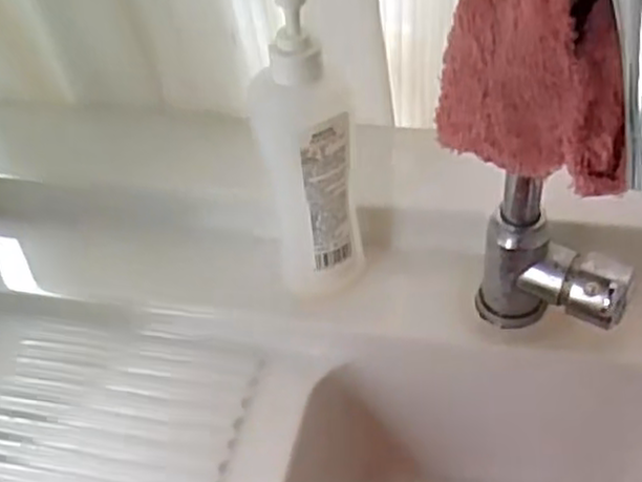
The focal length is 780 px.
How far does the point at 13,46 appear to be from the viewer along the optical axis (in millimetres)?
663

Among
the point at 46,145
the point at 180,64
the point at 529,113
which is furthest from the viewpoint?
the point at 46,145

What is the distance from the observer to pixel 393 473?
578 millimetres

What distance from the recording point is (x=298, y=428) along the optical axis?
517 mm

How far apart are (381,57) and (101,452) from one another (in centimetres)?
37.3

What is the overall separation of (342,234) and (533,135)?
0.202m

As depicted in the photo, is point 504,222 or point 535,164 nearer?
point 535,164

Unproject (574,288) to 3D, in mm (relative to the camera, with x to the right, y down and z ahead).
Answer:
(160, 30, 483)

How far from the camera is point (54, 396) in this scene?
0.590m

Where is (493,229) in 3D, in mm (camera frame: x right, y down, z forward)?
(110, -7, 493)

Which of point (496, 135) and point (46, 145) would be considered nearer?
point (496, 135)

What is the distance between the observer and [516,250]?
19.47 inches

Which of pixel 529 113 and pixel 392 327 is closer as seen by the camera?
pixel 529 113

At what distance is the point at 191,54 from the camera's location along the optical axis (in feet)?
2.072

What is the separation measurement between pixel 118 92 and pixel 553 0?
0.462 m

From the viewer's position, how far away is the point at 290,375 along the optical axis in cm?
54.3

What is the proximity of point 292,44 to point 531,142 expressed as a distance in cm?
16.1

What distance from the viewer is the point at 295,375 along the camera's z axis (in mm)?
543

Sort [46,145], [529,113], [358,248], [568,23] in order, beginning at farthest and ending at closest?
[46,145] > [358,248] > [529,113] > [568,23]

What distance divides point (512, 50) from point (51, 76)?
18.50 inches

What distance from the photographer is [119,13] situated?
2.029 ft

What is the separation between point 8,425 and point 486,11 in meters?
0.422

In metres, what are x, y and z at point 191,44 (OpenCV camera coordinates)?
(-0.102, -0.154, 0.624)
